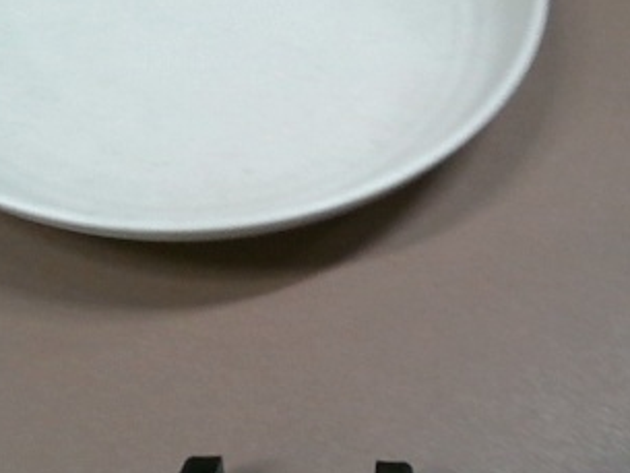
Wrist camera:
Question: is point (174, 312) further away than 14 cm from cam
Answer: yes

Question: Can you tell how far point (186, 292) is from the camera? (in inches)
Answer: 7.5 in

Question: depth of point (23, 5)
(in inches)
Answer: 9.1 in

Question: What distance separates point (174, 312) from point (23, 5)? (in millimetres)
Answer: 107 mm

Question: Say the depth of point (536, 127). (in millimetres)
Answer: 224 mm

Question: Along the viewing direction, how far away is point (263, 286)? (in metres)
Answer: 0.193 m

